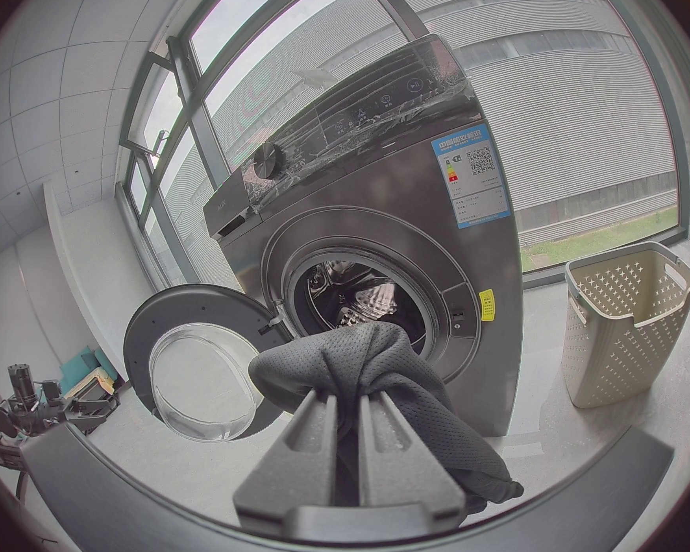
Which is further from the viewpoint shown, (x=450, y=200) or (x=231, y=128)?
(x=231, y=128)

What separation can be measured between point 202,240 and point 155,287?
2002 millimetres

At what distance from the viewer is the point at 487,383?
32.3 centimetres

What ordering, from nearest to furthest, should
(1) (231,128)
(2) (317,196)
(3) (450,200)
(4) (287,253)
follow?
(3) (450,200) → (2) (317,196) → (4) (287,253) → (1) (231,128)

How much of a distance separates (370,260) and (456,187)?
157mm

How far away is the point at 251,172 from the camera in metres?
0.322

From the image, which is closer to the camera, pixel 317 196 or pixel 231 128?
pixel 317 196

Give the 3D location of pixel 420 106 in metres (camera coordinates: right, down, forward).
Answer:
(0.083, -0.184, 0.173)

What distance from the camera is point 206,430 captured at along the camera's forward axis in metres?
0.392

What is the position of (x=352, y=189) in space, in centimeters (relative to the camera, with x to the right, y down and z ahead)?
(1.0, -11.9, 26.5)

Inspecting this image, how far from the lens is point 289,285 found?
1.381 feet

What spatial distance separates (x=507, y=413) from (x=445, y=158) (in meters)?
0.541

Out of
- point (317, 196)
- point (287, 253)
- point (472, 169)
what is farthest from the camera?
point (287, 253)

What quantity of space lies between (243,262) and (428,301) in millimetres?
411

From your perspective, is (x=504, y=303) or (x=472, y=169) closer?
(x=472, y=169)

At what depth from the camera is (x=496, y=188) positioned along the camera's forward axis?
19.0cm

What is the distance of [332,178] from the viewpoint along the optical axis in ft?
0.875

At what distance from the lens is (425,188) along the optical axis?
8.87 inches

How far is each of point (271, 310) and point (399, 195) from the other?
41.1 centimetres

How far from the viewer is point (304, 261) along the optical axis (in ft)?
1.225

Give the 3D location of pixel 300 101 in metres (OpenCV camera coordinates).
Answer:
(-0.248, -0.969, 0.890)

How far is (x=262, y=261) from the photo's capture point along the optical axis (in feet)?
1.399

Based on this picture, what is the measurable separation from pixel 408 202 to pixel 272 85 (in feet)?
4.396
